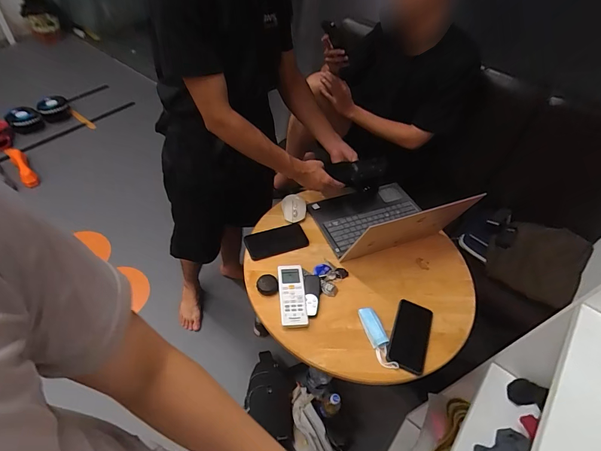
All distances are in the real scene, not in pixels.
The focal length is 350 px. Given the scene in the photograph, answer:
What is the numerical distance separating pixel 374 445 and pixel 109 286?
4.628 ft

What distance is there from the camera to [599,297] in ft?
2.174

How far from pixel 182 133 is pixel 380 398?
4.165 ft

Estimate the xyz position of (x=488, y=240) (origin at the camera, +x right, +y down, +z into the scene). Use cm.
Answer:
(76.0, 6.1, 148.5)

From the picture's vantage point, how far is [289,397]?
4.405 ft

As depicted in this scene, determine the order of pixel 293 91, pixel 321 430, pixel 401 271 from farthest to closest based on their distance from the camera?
1. pixel 321 430
2. pixel 293 91
3. pixel 401 271

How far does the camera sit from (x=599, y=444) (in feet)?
1.923

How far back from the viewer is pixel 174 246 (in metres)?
1.188

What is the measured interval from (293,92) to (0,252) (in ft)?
3.223

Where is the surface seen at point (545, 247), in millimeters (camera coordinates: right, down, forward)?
(955, 88, 1450)

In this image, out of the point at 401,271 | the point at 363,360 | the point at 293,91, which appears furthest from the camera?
the point at 293,91

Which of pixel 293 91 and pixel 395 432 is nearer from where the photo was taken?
pixel 293 91

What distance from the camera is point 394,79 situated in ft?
4.184

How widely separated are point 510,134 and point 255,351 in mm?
1358

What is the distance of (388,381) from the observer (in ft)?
2.487

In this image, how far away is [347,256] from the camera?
91.4 centimetres

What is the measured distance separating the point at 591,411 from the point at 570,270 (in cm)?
92.5

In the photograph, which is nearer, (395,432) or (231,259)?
(395,432)

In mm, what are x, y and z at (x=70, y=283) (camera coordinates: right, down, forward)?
(-174, 44, 255)

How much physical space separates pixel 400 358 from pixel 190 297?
110.0 centimetres

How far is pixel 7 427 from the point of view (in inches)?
6.93

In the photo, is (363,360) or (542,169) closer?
(363,360)

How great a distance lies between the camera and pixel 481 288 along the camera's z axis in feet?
4.667
